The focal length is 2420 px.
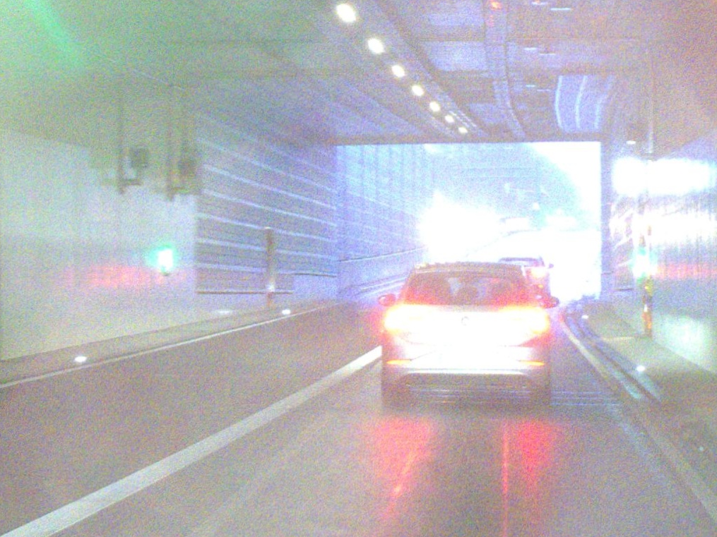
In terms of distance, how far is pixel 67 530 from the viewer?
13.2 m

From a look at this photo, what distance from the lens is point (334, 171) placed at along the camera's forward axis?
68.9 metres

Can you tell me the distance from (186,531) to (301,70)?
3366 centimetres

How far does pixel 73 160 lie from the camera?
34.8m

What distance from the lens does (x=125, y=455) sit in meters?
17.9

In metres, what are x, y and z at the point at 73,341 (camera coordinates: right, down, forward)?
(-4.09, 1.05, 34.79)

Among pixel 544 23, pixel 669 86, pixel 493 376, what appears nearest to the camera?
pixel 493 376

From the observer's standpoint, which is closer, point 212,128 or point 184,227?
point 184,227

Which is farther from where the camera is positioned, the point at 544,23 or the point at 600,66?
the point at 600,66

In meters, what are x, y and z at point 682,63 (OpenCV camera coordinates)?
(5.19, -3.27, 38.68)

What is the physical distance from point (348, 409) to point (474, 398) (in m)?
1.30

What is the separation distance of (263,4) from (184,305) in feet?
38.1

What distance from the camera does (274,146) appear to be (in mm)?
57386

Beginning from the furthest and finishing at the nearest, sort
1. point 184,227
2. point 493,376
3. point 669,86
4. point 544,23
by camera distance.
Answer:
point 184,227, point 669,86, point 544,23, point 493,376

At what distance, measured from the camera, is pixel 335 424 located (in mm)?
21538

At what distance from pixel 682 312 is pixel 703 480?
23029 mm

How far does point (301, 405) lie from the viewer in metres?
24.3

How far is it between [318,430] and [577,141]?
175 feet

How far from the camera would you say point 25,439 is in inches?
752

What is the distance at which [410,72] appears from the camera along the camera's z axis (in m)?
46.8

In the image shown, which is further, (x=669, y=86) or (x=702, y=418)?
(x=669, y=86)

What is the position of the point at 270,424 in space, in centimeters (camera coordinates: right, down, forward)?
(-78, 137, 2140)

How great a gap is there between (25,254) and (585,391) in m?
11.1
